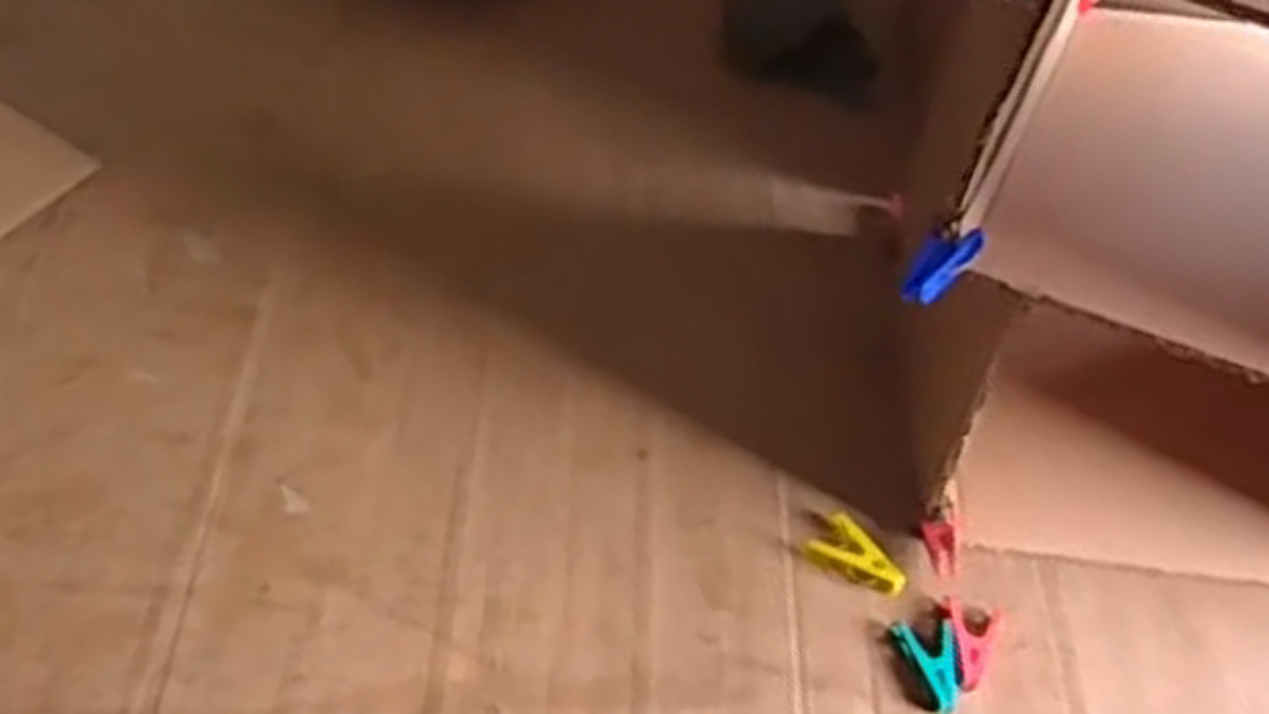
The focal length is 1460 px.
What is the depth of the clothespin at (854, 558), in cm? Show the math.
Endpoints: (807, 528), (908, 582)
Actual span ≈ 6.4 cm
Apparent span = √((908 − 807)² + (582 − 528)²) = 115 px
Distance from the camera = focal length × actual span / apparent span = 1460 × 6.4 / 115 = 81.3 cm
